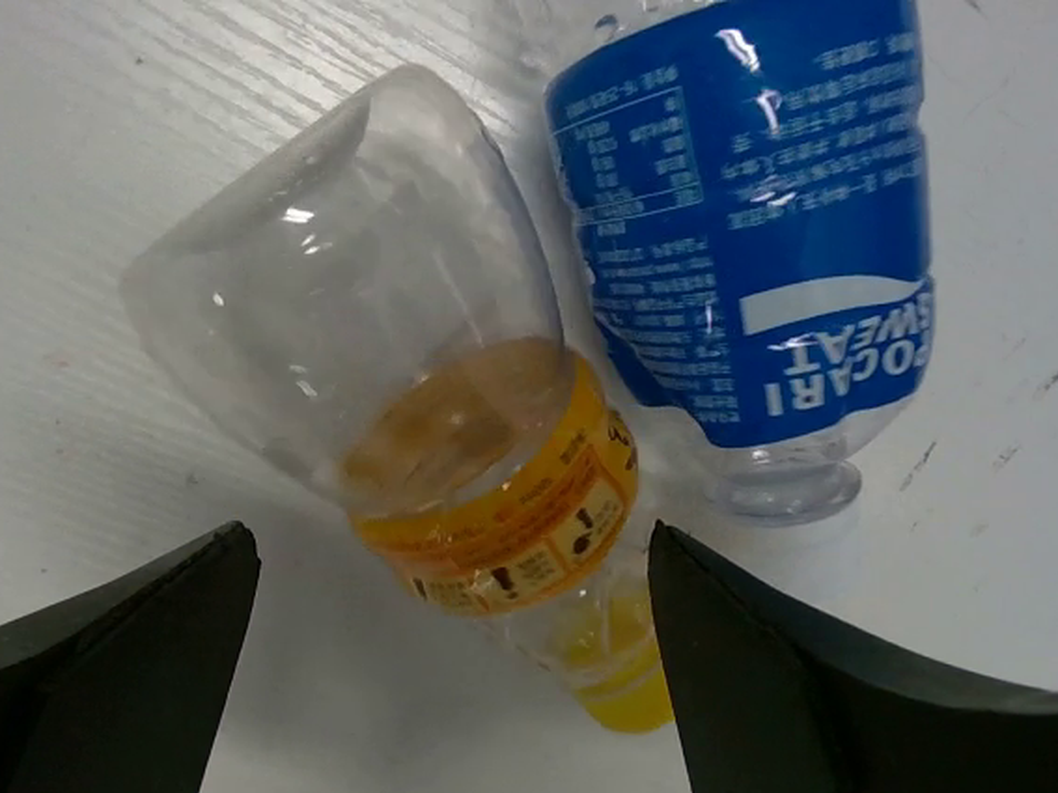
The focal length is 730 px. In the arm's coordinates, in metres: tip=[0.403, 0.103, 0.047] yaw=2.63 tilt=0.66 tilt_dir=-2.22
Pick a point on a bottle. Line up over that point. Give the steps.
Bottle: pixel (355, 312)
Where the gripper would land: (451, 540)
Gap right in the image ≈ -0.019 m
Gap up in the image ≈ 0.044 m
Image right, in the arm's axes = (cos(yaw), sin(yaw)) = (cos(2.63), sin(2.63)) = (-0.872, 0.490)
Image up, in the arm's axes = (-sin(yaw), cos(yaw)) = (-0.490, -0.872)
Move = gap right · image right + gap up · image up = -0.019 · (-0.872, 0.490) + 0.044 · (-0.490, -0.872) = (-0.005, -0.048) m
Goal = tip + move = (0.403, 0.103) + (-0.005, -0.048) = (0.398, 0.055) m
Distance to move = √((-0.005)² + (-0.048)²) = 0.048 m
Lined up already (within 0.02 m)? 0.048 ≥ 0.02, so no
